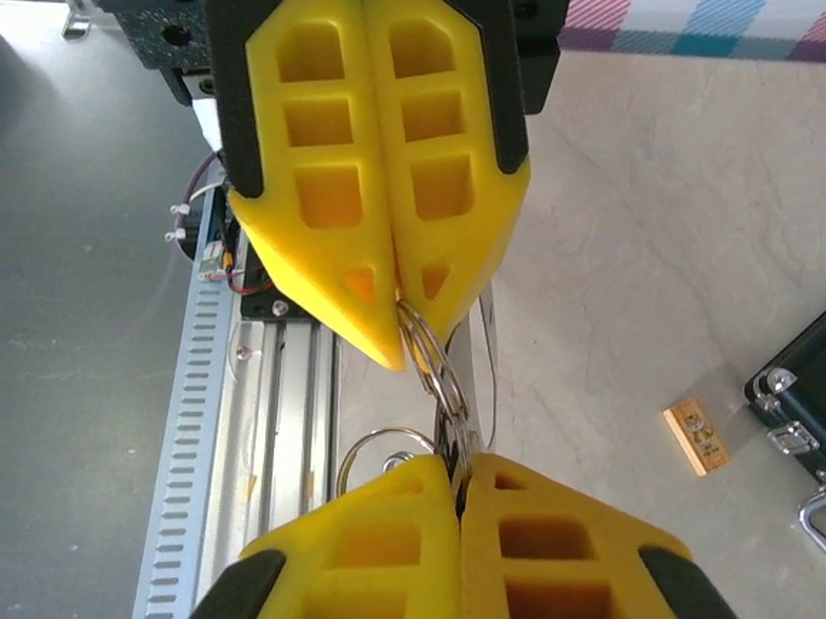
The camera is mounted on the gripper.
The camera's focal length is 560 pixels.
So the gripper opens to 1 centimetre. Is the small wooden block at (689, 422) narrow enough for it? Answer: No.
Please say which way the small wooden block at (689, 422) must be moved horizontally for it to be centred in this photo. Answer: left
